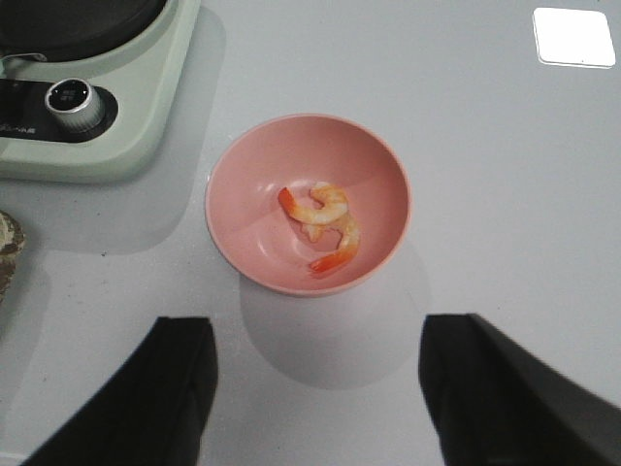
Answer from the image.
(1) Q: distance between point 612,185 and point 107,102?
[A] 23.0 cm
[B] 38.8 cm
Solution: [B] 38.8 cm
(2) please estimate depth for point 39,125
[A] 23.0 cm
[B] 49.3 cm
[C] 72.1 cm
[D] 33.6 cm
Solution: [D] 33.6 cm
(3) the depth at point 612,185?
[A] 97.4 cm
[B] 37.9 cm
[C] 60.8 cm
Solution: [B] 37.9 cm
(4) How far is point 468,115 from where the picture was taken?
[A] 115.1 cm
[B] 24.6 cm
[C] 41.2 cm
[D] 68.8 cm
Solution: [C] 41.2 cm
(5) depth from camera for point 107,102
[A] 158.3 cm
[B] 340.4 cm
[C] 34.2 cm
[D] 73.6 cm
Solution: [C] 34.2 cm
